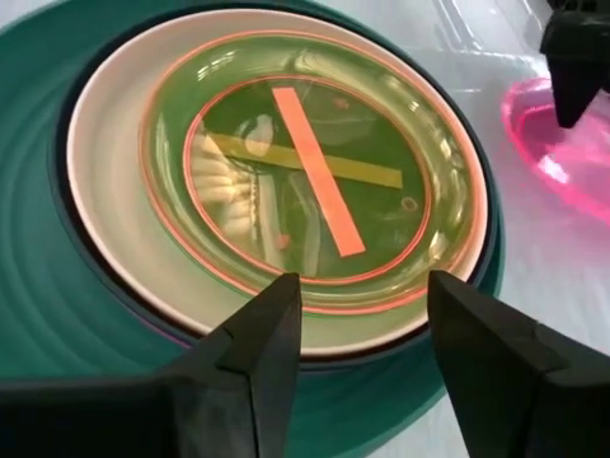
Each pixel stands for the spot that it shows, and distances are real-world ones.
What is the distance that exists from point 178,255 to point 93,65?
0.091 metres

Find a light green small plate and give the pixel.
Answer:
(310,178)

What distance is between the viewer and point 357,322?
160mm

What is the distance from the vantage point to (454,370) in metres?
0.086

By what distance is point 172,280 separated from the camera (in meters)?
0.151

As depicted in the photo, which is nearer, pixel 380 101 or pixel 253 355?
pixel 253 355

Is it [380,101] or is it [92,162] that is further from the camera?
[380,101]

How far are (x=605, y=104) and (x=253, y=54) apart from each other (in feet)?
0.994

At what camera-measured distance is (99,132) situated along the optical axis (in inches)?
6.69

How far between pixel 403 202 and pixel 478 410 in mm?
135

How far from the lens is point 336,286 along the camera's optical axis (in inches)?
6.83

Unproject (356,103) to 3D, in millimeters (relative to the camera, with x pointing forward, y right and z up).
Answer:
(224, 28, 68)

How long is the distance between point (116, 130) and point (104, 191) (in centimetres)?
2.9

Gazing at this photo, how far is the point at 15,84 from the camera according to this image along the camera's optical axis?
0.189 meters

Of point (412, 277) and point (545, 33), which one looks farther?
point (545, 33)

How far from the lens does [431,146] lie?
21.3cm

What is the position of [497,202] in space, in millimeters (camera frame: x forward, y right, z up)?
(196, 93, 13)

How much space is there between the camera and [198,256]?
160 millimetres
